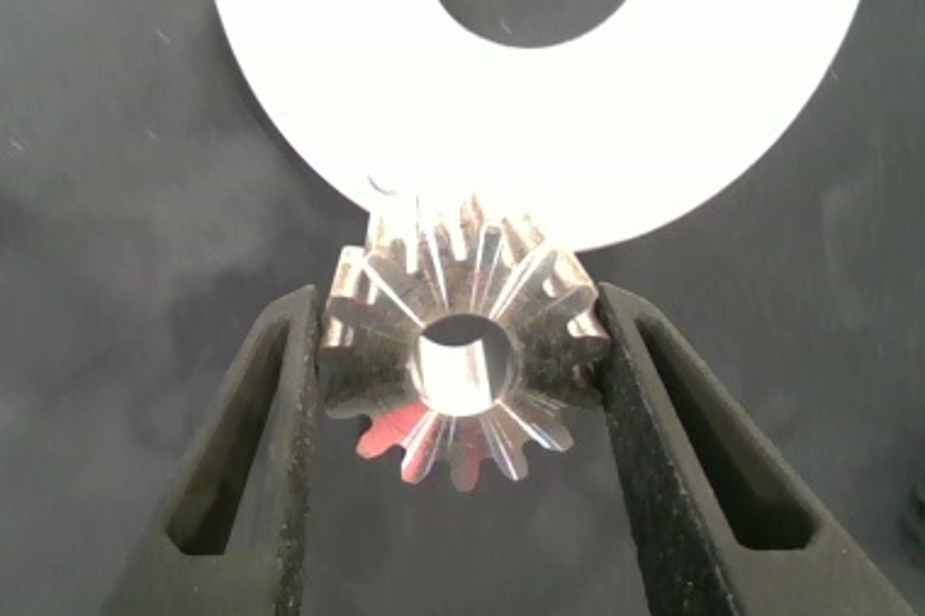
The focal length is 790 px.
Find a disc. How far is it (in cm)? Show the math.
Pixel: (320, 79)
Edges: (247, 81), (819, 81)
Size in pixels = 819 − 247 = 572 px
Real size ≈ 12.4 cm
Distance = focal length × real size ÷ size in pixels = 790 × 12.4 ÷ 572 = 17.1 cm
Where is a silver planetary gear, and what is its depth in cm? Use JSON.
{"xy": [458, 361], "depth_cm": 12.3}
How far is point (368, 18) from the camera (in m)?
0.167
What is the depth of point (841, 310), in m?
0.195
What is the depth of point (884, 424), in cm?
20.6
